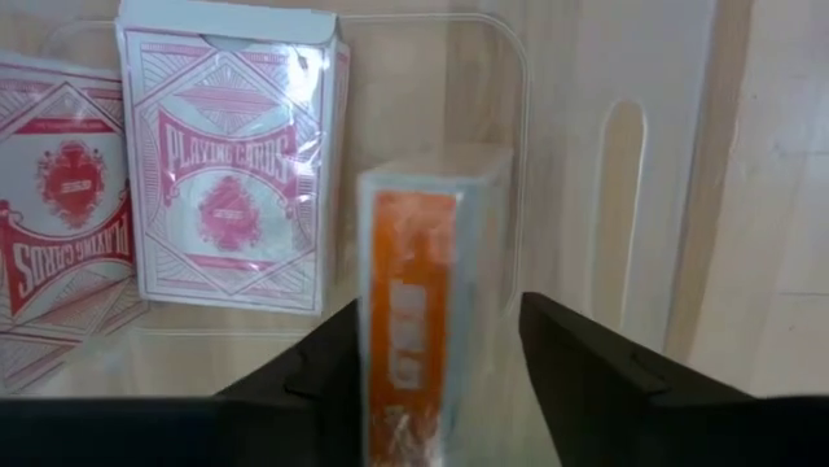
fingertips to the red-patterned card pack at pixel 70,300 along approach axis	1.7 cm
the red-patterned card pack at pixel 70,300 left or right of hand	left
